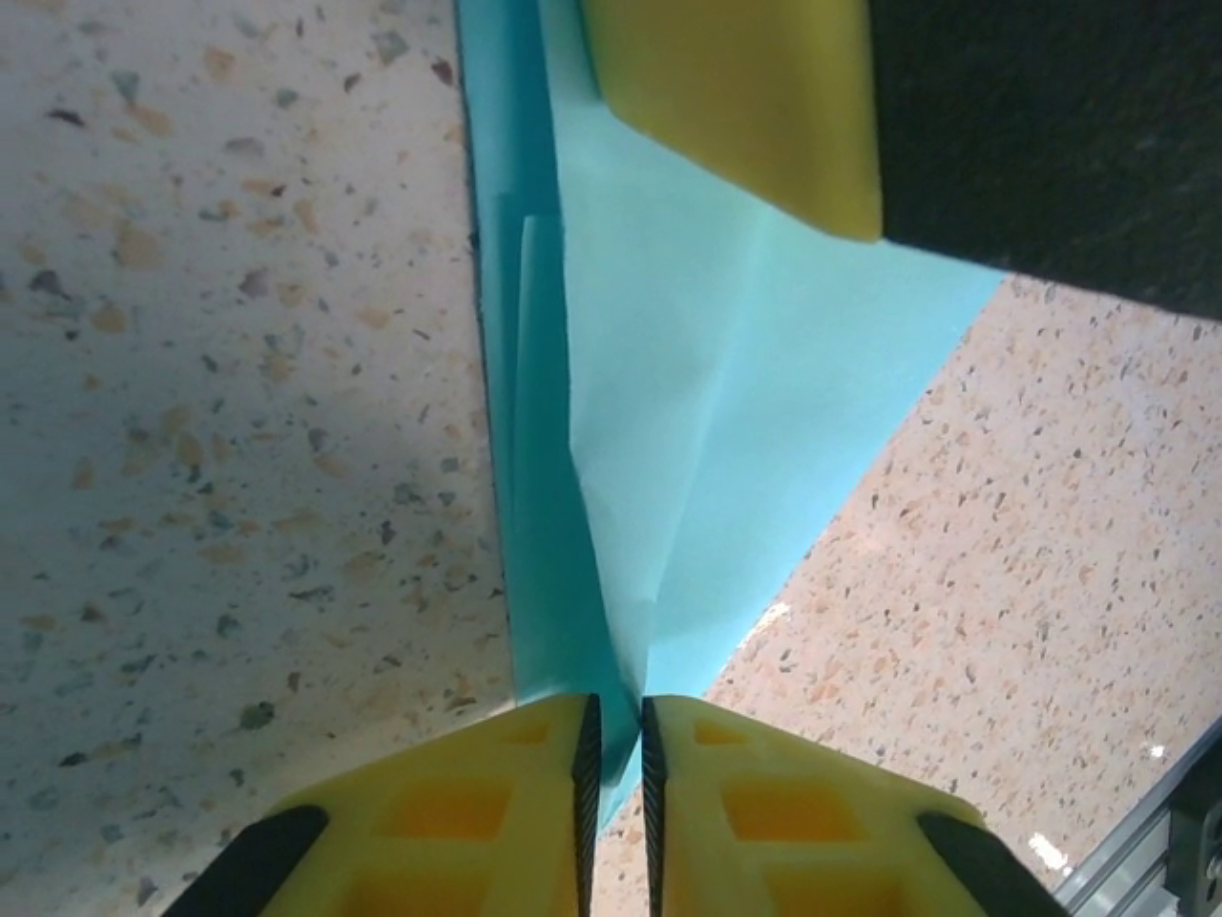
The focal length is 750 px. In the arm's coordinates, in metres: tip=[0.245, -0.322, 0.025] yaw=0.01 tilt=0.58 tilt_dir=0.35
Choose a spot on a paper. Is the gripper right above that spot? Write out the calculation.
Paper: pixel (745, 421)
Spot straight below the gripper: (603, 712)
Gap right in the picture ~ 0.026 m
Gap up in the picture ~ 0.034 m
Picture right, in the arm's axes = (cos(yaw), sin(yaw)) = (cos(0.01), sin(0.01)) = (1.000, 0.010)
Picture up, in the arm's axes = (-sin(yaw), cos(yaw)) = (-0.010, 1.000)
Move = gap right * picture right + gap up * picture up = 0.026 * (1.000, 0.010) + 0.034 * (-0.010, 1.000) = (0.026, 0.034) m
Goal = tip + move = (0.245, -0.322) + (0.026, 0.034) = (0.271, -0.288) m
Length of the move = sqrt(0.026**2 + 0.034**2) = 0.043 m
Lined up (within 0.02 m)? 0.043 >= 0.02, so no
